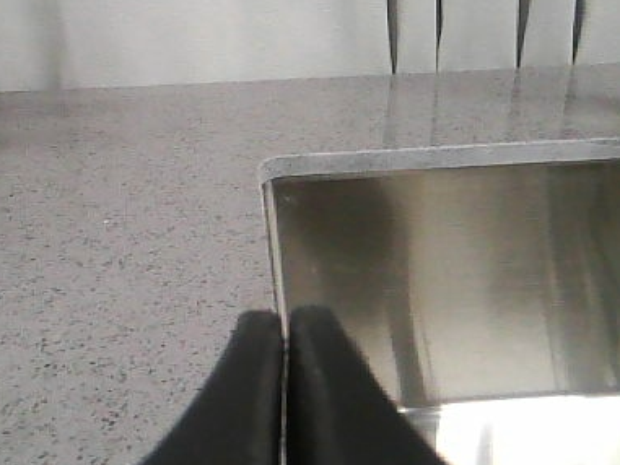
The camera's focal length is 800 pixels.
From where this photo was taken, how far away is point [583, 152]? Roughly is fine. approx. 53 cm
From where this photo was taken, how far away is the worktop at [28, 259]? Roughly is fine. approx. 39 cm
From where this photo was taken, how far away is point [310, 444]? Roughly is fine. approx. 9 cm
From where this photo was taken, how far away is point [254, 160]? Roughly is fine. approx. 51 cm
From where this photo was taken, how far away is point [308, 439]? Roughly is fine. approx. 9 cm
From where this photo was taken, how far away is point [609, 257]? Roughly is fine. approx. 57 cm
